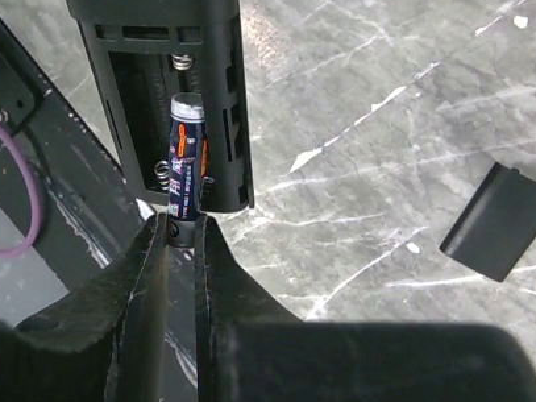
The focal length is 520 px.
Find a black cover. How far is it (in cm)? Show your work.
Position in the image: (511, 206)
Edges: (471, 268), (529, 180)
Size in the image = √((529 - 471)² + (268 - 180)²) = 105 px
Actual size ≈ 6.1 cm
Distance from the camera = focal length · actual size / size in the image = 520 · 6.1 / 105 = 30.2 cm
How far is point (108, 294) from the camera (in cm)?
8.8
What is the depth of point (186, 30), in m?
0.111
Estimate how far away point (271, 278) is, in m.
0.368
